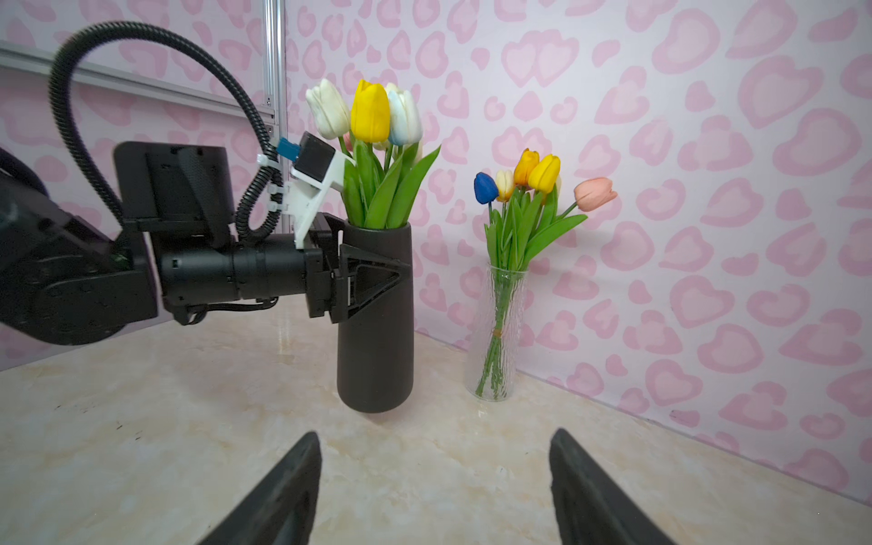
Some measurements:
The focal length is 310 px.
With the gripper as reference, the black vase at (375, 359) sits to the left.
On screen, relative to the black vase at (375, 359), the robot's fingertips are lower.
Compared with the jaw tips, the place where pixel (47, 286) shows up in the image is higher.
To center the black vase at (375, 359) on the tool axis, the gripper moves 61 mm left and 147 mm down.
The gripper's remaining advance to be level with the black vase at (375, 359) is 204 mm.
